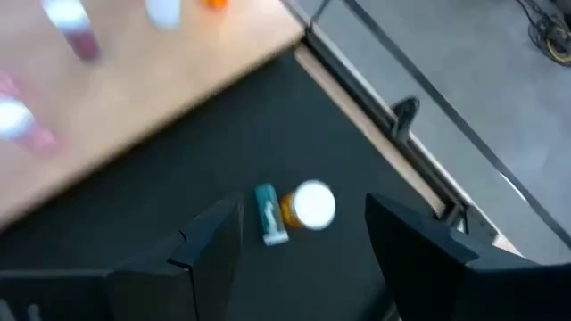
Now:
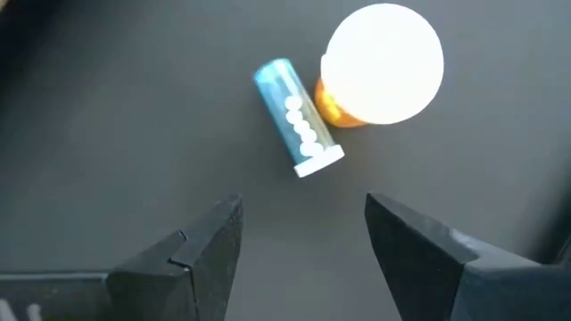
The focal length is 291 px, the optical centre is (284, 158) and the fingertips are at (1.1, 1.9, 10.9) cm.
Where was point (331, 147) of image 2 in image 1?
[283, 233]
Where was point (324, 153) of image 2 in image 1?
[281, 235]
